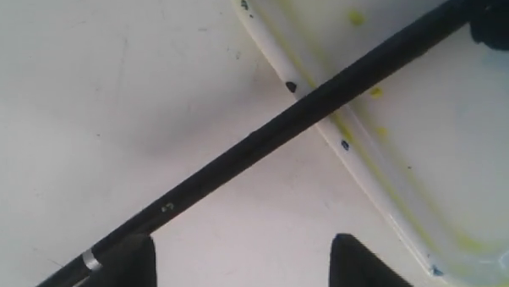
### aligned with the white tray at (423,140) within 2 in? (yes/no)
no

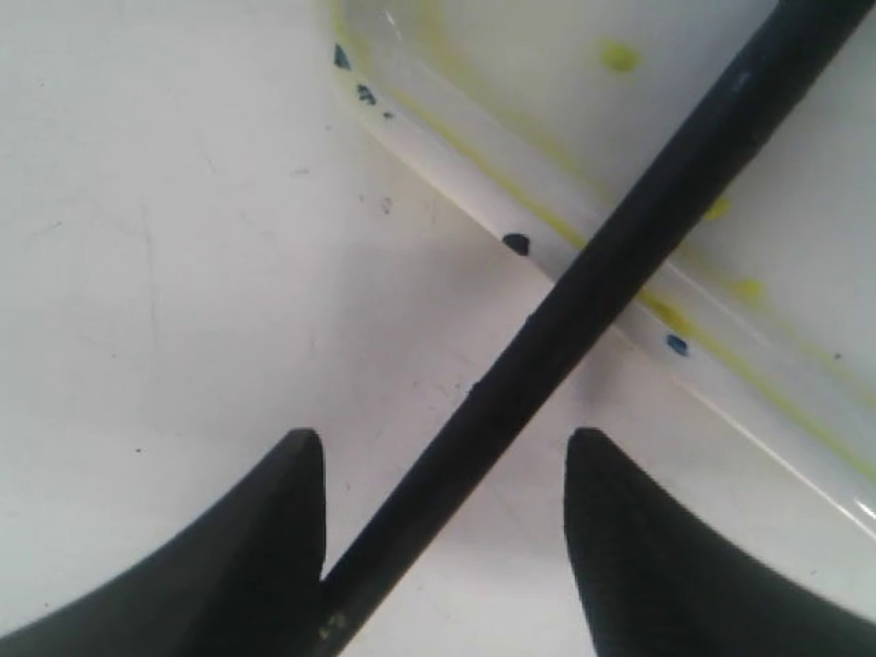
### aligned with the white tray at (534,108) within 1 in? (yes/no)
no

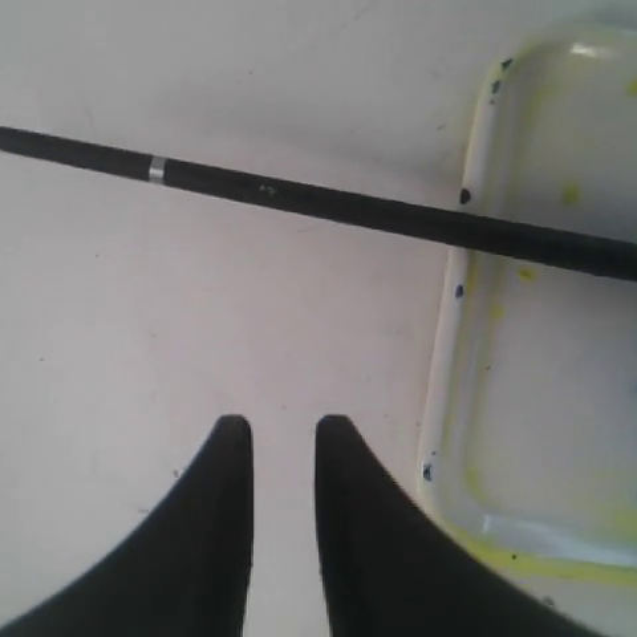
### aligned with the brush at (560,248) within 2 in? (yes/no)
no

